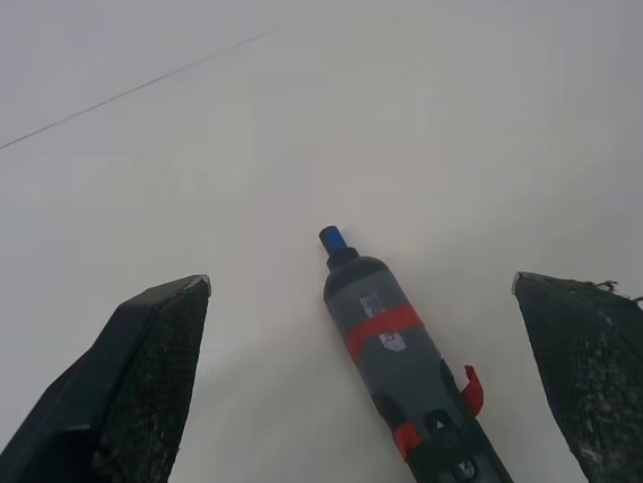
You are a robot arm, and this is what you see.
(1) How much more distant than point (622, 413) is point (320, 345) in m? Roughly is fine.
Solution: 0.14 m
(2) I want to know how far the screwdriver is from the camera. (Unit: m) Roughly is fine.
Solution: 0.17 m
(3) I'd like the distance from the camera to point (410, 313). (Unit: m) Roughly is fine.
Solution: 0.18 m
